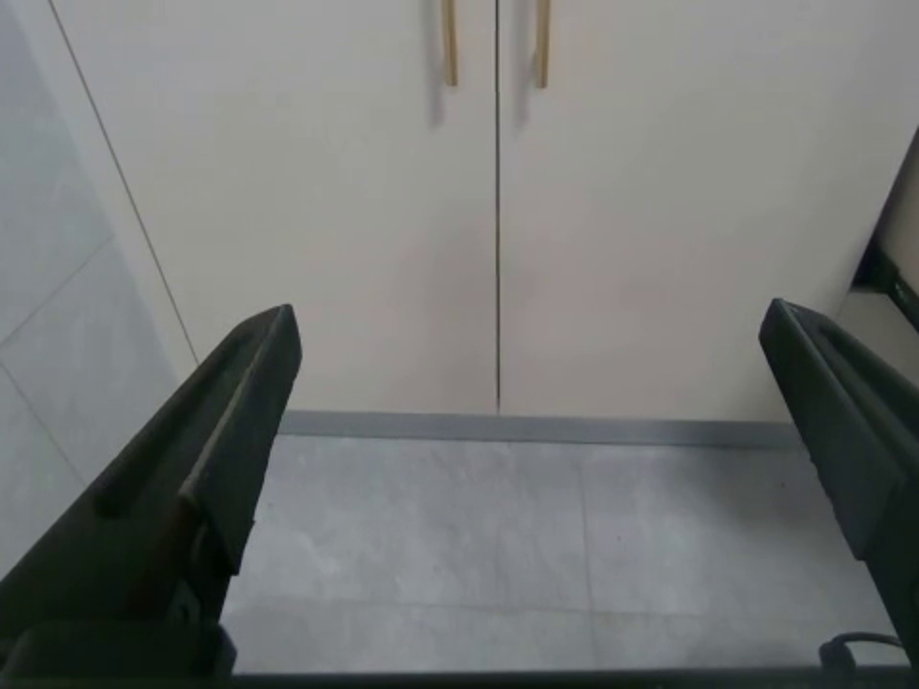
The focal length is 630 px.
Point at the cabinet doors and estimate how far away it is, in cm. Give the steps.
Location: (491, 192)
Opposite edges: (136, 206), (494, 206)
Size in the image = 494 − 136 = 358 px
Physical size ≈ 39.2 cm
Distance from the camera = focal length × physical size ÷ size in the image = 630 × 39.2 ÷ 358 = 69.0 cm
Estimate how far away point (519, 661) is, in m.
0.74
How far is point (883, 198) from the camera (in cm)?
63.5
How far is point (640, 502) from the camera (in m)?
0.90
